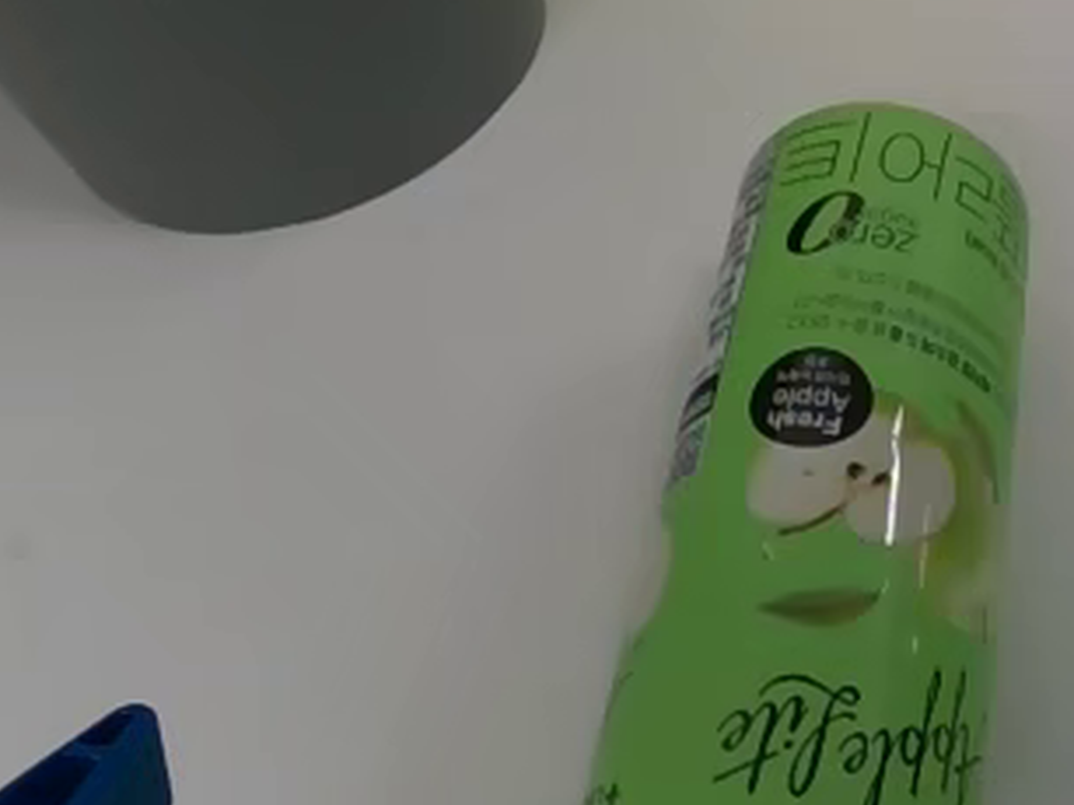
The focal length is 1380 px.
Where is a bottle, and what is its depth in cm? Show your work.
Pixel: (830, 586)
Edge pixels: (624, 655), (987, 732)
Size in the image = sqrt((987 - 624)**2 + (732 - 655)**2) = 371 px
Real size ~ 6.0 cm
Depth = focal length * real size / size in the image = 1380 * 6.0 / 371 = 22.3 cm
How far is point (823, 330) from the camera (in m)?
0.25
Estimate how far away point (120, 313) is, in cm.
38.0
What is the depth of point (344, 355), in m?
0.35
